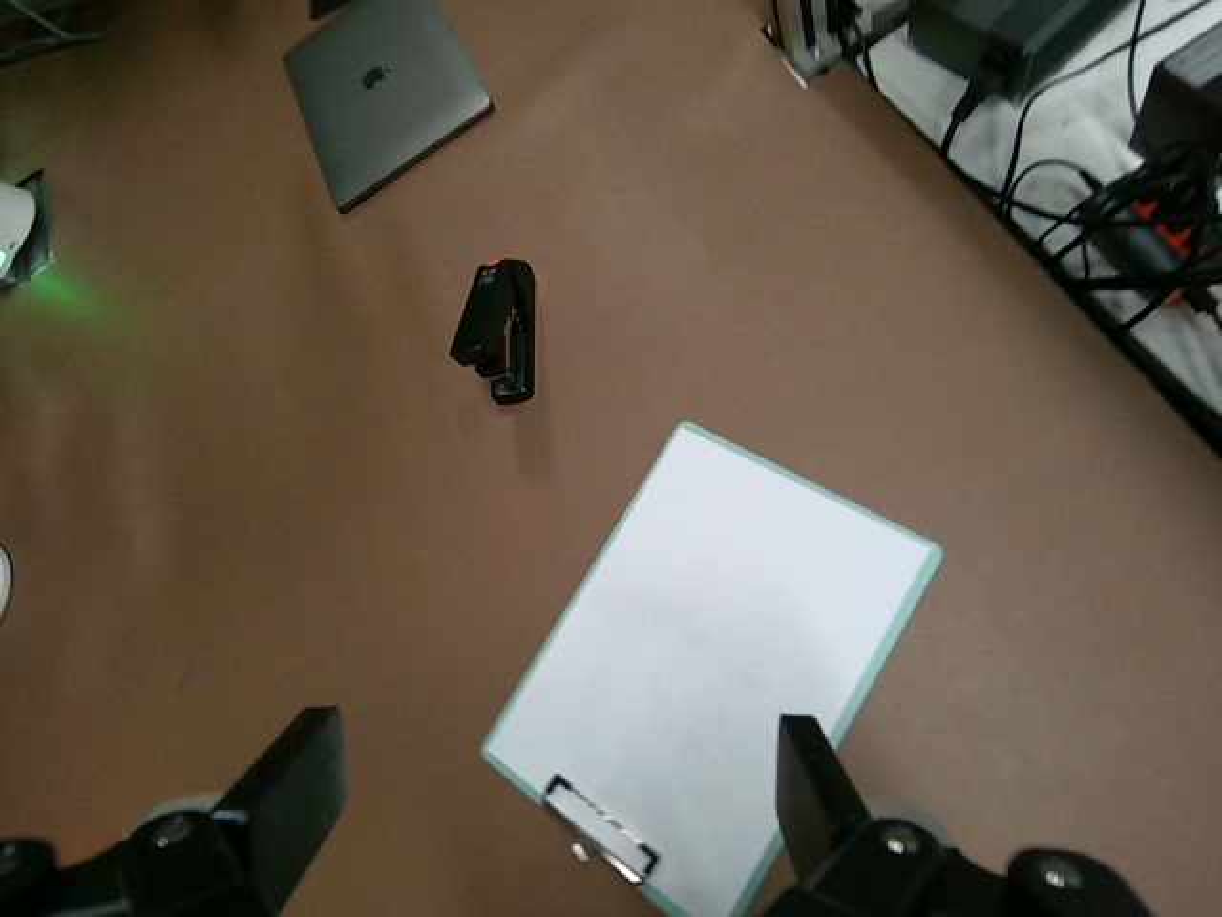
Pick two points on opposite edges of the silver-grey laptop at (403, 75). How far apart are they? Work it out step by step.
Real size ≈ 21.0 cm
Edges: (308, 129), (460, 44)
Apparent size = √((460 - 308)² + (129 - 44)²) = 174 px
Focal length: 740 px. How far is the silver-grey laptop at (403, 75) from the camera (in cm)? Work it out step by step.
Distance = focal length · real size / apparent size = 740 · 21.0 / 174 = 89.3 cm
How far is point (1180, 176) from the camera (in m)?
0.48
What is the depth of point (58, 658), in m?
0.76
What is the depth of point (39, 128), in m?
1.13
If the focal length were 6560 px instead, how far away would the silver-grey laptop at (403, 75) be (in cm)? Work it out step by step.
Distance = focal length · real size / apparent size = 6560 · 21.0 / 174 = 791.7 cm
